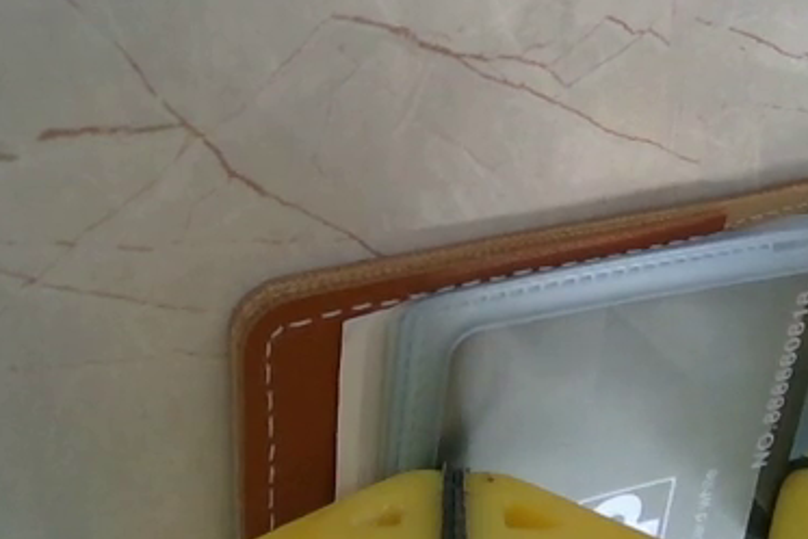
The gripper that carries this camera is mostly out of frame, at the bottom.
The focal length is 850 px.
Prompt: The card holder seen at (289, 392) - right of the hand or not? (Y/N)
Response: N

